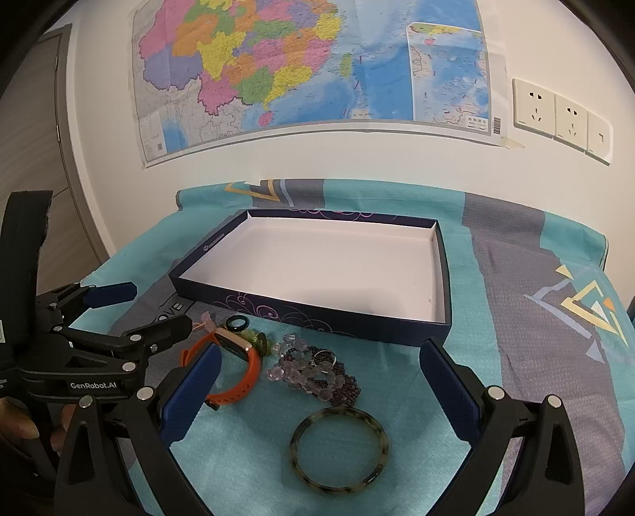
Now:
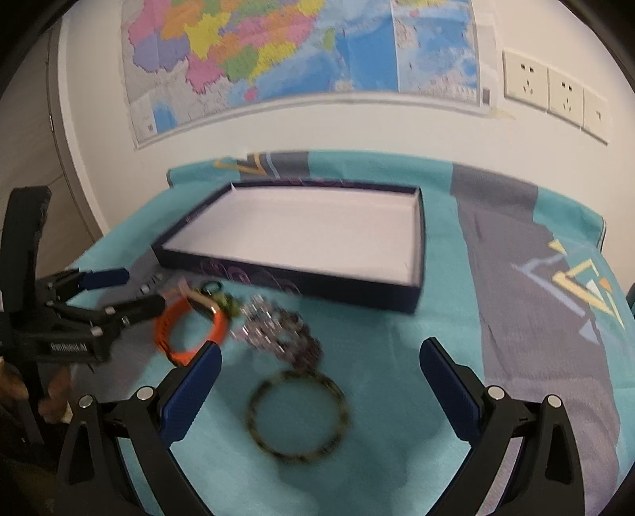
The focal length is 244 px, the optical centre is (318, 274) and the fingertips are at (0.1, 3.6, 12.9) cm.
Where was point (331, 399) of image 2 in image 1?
[372, 434]
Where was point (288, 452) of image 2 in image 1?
[333, 485]
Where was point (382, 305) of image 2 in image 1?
[411, 341]
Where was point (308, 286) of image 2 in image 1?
[337, 323]
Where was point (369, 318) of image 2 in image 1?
[399, 355]
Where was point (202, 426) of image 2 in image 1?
[242, 465]
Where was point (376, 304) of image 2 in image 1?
[405, 341]
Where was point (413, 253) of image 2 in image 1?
[435, 288]
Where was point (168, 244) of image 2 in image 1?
[187, 274]
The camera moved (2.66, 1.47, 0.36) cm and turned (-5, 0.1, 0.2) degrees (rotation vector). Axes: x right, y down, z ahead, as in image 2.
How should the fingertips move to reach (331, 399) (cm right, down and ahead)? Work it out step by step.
In image 1: (372, 434)
Lens distortion: too large to triangulate
Depth ~ 13.7 cm
Right of the camera ~ 0.8 cm
Down from the camera ~ 7.8 cm
From the fingertips = (right, down, depth) - fingertips = (0.8, 7.8, 13.7) - (0.1, 3.6, 12.9) = (0.7, 4.2, 0.8) cm
Would the fingertips close on that exact spot? no
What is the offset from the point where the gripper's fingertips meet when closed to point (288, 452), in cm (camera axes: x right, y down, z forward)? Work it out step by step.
In image 1: (333, 485)
Lens distortion: too large to triangulate
Depth ~ 11.3 cm
Right of the camera ~ -1.8 cm
Down from the camera ~ 10.3 cm
From the fingertips = (right, down, depth) - fingertips = (-1.8, 10.3, 11.3) - (0.1, 3.6, 12.9) = (-1.9, 6.7, -1.6) cm
Would the fingertips close on that exact spot? no
